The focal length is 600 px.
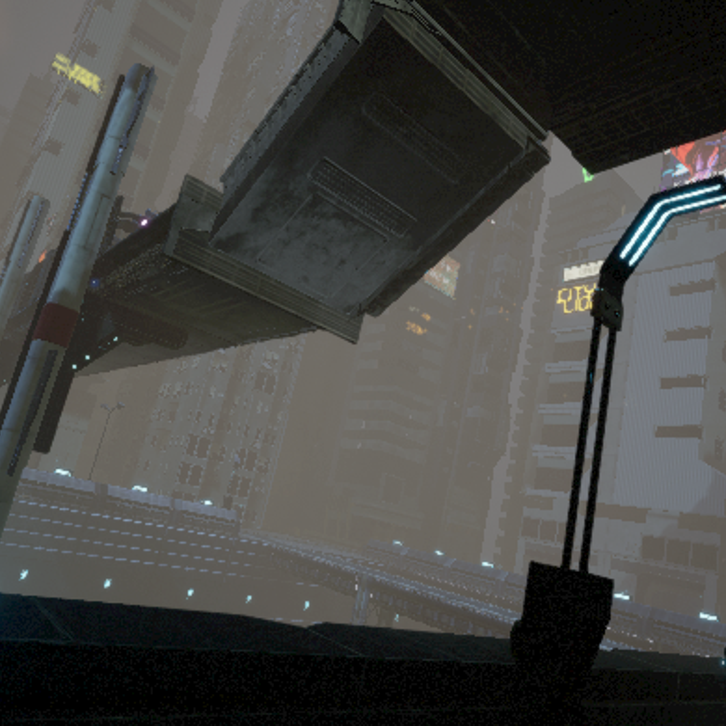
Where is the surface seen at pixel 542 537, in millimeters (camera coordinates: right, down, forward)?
(23117, 22591, 76748)

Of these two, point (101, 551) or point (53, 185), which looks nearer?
point (101, 551)

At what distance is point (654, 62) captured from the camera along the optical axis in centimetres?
960

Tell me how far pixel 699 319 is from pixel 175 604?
6468cm

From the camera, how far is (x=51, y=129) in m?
61.1

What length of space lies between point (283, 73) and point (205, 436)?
4557 centimetres

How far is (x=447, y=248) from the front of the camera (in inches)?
588

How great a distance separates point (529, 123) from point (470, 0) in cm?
397

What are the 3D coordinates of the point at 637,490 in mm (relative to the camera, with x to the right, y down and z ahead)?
(31961, 14964, 69739)

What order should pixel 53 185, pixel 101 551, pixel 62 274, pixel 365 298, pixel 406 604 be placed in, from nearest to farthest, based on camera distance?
pixel 365 298 → pixel 62 274 → pixel 406 604 → pixel 101 551 → pixel 53 185

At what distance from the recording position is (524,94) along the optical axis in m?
12.3

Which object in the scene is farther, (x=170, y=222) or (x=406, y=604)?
(x=406, y=604)

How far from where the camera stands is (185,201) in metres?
13.1

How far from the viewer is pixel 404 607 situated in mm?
37631

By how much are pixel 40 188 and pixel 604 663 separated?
2615 inches

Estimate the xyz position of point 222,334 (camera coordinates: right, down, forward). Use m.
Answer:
(-4.66, -0.93, 19.54)

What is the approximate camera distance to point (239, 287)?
13.8 meters

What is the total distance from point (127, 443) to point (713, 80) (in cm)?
7469

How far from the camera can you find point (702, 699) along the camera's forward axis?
874cm

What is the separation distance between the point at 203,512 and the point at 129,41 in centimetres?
5026

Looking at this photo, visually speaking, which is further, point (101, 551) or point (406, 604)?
point (101, 551)

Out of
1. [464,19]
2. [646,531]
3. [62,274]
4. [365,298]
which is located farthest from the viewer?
[646,531]

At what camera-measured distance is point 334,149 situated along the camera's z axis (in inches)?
478
